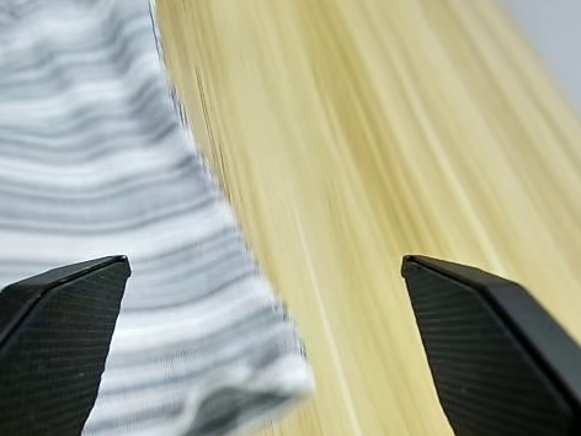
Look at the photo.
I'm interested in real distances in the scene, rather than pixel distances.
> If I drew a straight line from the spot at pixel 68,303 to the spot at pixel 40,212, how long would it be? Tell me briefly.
Best guess: 12.4 cm.
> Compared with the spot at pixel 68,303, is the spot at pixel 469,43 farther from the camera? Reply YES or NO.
YES.
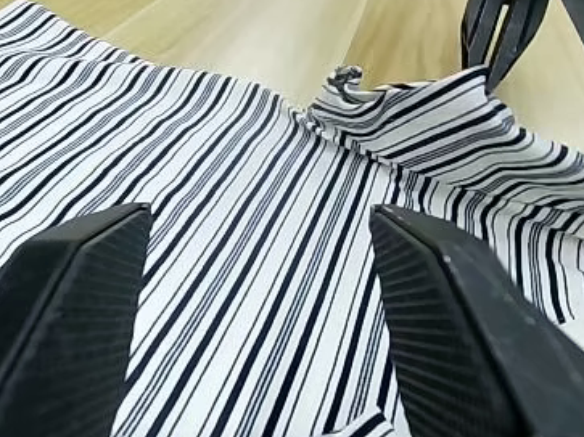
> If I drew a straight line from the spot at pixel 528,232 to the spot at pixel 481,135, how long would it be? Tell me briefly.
Best guess: 5.8 cm.
